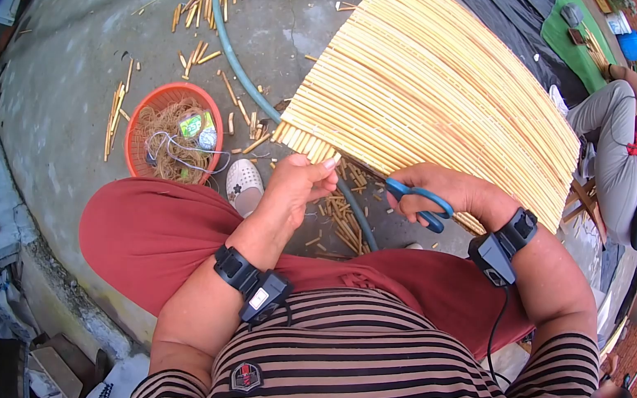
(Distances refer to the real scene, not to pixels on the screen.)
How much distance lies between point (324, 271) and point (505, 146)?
378 mm

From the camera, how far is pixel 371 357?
18.4 centimetres

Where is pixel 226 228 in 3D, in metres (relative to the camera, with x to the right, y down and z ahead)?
(-0.130, 0.041, 0.340)

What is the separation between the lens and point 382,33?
1.022 ft

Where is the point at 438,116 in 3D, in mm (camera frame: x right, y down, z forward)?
(179, -126, 337)

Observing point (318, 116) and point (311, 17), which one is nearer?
point (318, 116)

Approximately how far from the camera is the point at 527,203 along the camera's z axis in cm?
36.6

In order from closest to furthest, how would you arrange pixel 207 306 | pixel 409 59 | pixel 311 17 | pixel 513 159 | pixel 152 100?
pixel 207 306 → pixel 409 59 → pixel 513 159 → pixel 152 100 → pixel 311 17

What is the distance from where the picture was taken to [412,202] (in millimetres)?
279

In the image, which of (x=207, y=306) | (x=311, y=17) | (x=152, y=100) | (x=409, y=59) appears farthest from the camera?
(x=311, y=17)

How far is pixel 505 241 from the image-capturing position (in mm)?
226

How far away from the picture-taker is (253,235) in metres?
0.274

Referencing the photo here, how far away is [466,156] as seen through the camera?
0.347 meters

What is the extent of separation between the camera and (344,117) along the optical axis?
0.329m

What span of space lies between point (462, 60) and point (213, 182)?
55.2 centimetres

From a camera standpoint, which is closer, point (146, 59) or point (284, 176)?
point (284, 176)

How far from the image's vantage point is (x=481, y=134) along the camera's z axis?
1.134ft

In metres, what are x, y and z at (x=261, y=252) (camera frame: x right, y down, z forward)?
(-0.066, 0.061, 0.281)

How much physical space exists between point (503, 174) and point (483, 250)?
0.223 m

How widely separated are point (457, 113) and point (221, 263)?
395 millimetres

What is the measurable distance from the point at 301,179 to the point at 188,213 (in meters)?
0.150

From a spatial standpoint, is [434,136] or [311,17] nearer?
[434,136]

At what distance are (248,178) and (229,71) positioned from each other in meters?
0.298
